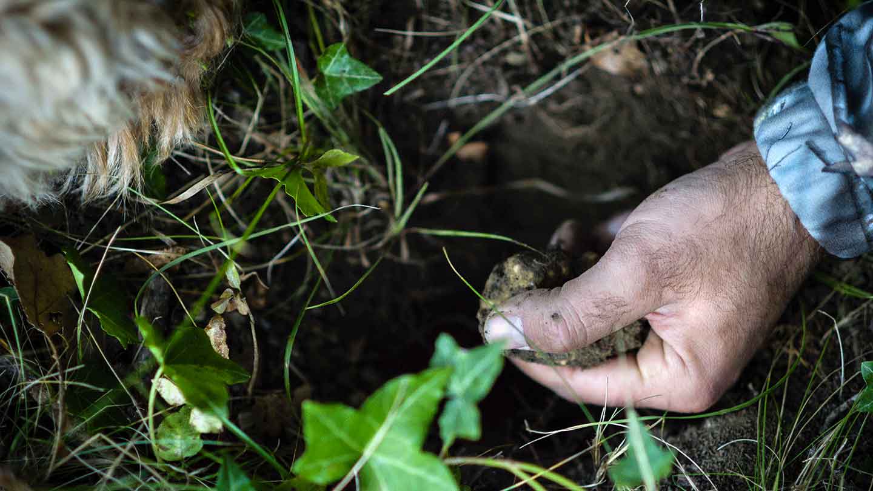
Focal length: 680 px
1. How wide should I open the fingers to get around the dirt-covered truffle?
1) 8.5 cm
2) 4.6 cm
2)
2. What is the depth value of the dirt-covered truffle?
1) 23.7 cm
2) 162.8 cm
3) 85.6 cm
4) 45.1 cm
1)
